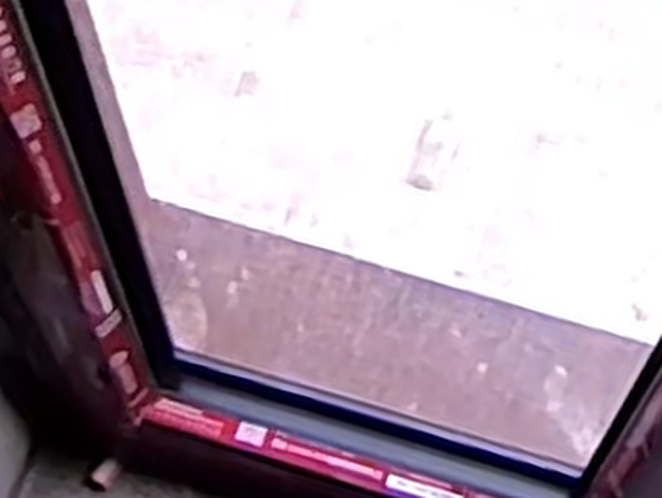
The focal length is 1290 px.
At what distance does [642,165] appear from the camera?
2.796 m

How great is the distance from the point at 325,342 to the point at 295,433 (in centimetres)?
15.9

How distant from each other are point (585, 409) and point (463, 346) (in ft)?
0.467

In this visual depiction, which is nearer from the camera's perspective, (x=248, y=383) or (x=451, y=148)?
(x=248, y=383)

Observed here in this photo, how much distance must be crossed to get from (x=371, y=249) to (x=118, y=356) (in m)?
1.771

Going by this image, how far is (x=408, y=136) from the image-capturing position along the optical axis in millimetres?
2939

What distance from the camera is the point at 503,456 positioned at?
1264 millimetres

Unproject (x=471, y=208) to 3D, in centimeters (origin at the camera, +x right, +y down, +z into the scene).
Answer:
(31.3, -9.0, 284.6)

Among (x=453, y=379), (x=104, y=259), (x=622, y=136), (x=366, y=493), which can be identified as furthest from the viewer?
(x=622, y=136)

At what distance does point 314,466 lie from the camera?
1.181 meters

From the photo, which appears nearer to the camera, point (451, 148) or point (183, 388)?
point (183, 388)

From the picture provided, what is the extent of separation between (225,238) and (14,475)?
327 millimetres

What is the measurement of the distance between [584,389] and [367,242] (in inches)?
60.13

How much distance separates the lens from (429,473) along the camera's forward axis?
1.203 meters

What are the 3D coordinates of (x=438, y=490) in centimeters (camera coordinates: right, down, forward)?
(9.9, 22.0, 118.3)

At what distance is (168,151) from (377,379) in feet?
5.431

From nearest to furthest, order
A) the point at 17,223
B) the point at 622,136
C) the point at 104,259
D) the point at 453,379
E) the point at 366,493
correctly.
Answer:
the point at 17,223
the point at 104,259
the point at 366,493
the point at 453,379
the point at 622,136

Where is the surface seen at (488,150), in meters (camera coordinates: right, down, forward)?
(0.358, -0.225, 2.903)

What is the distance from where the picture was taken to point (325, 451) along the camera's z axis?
1.198 metres

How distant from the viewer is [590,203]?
9.100ft

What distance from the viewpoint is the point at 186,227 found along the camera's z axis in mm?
1396

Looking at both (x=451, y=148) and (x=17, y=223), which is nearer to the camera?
(x=17, y=223)

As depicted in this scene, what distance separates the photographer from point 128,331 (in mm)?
1052
